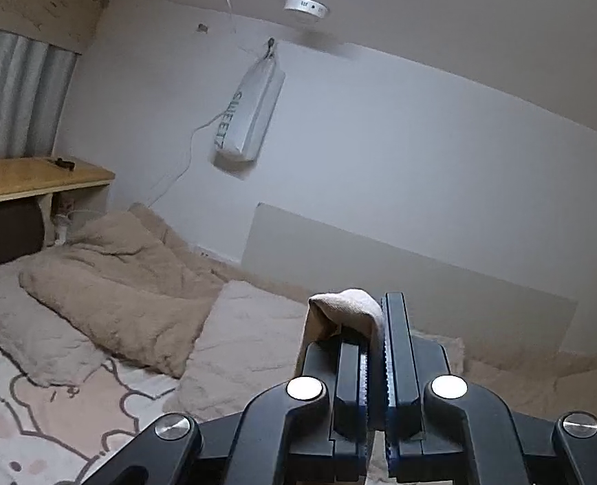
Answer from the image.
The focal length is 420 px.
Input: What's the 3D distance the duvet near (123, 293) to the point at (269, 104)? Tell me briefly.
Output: It comes to 27.2 inches.
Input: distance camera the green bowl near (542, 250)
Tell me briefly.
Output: I'd need a view that shows the green bowl, and this one doesn't.
